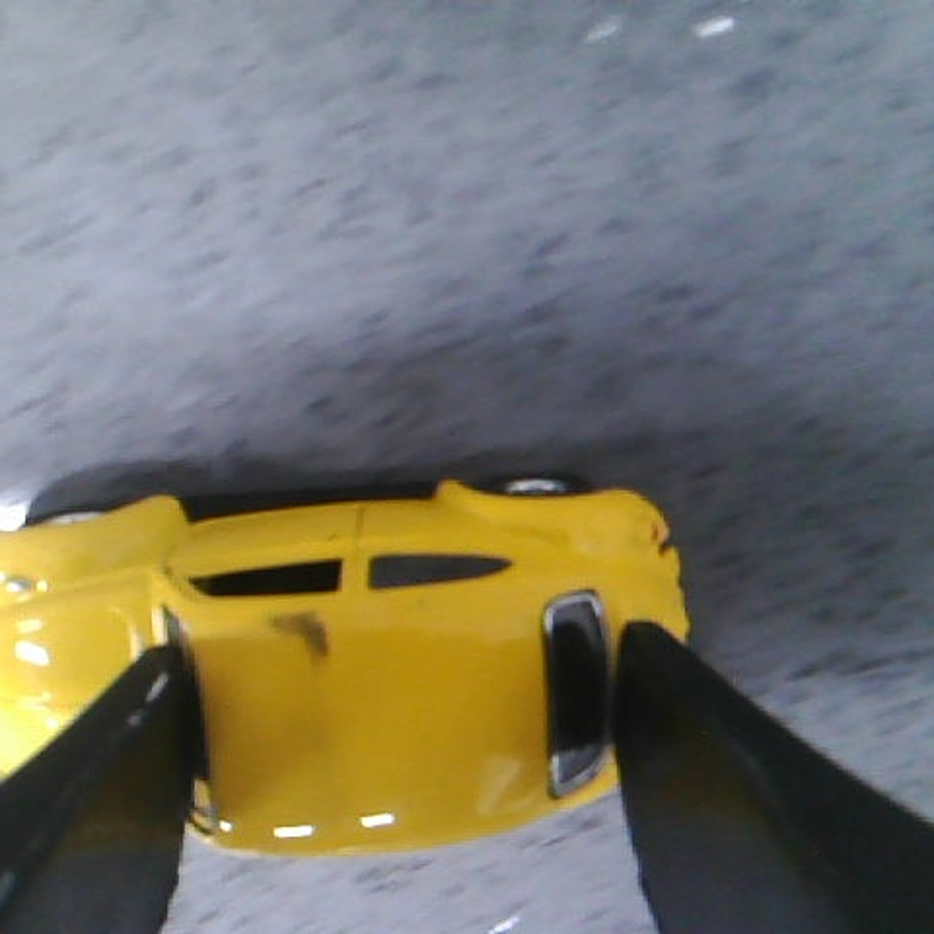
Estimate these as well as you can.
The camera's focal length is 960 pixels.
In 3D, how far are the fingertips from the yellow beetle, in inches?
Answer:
0.4
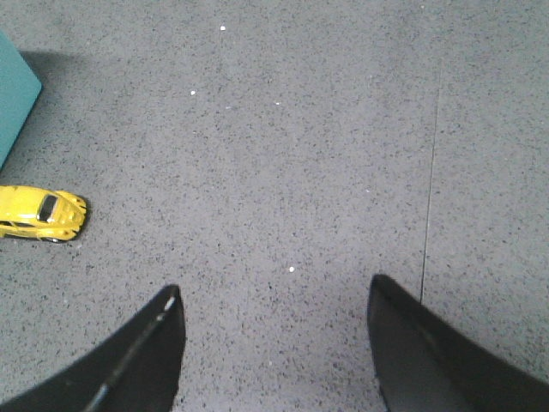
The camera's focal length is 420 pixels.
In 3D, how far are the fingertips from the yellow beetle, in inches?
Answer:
13.1
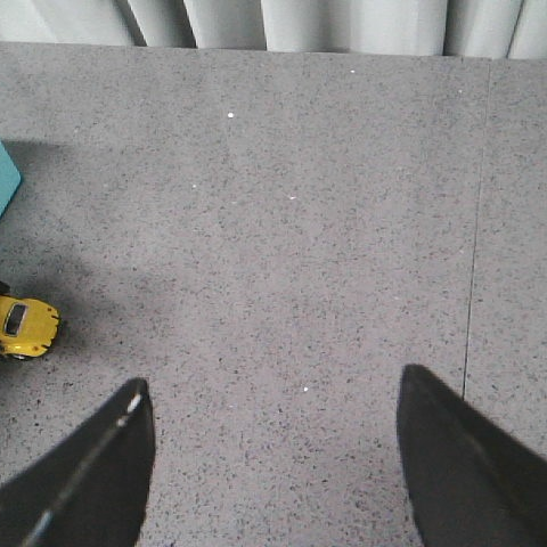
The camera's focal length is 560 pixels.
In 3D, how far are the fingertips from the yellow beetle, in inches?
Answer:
14.3
